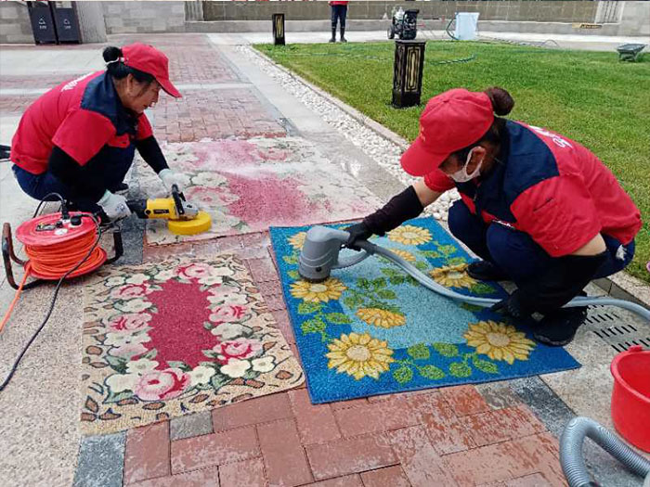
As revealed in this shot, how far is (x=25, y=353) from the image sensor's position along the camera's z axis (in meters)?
2.24

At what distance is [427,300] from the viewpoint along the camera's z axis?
2.70 m

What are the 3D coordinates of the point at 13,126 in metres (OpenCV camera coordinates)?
(-3.31, -1.24, 5.70)

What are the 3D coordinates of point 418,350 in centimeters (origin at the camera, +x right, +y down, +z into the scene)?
(40, 46, 231)

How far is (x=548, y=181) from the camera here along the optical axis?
1967 mm

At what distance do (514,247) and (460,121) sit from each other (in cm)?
64

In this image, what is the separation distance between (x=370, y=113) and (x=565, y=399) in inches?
186

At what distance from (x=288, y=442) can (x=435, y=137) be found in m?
1.19

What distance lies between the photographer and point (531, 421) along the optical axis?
196cm

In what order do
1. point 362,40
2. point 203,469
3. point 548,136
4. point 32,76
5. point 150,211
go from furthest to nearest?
point 362,40
point 32,76
point 150,211
point 548,136
point 203,469

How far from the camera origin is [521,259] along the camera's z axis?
2.23 metres

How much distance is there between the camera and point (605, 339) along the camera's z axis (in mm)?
2428

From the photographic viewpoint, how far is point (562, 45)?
15219 mm

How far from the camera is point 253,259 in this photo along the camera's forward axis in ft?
10.1

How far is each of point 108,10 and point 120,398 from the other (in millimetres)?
18697

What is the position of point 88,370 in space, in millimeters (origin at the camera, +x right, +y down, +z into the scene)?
(-947, 510, 2148)

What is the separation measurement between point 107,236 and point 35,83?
6493 millimetres

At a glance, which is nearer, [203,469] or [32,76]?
[203,469]

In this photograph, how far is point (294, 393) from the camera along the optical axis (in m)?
2.06

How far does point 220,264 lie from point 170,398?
1.07m

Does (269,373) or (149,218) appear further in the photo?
(149,218)

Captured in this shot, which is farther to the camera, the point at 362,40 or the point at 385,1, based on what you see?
the point at 385,1

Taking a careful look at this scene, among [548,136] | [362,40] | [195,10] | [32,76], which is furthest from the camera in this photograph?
[195,10]
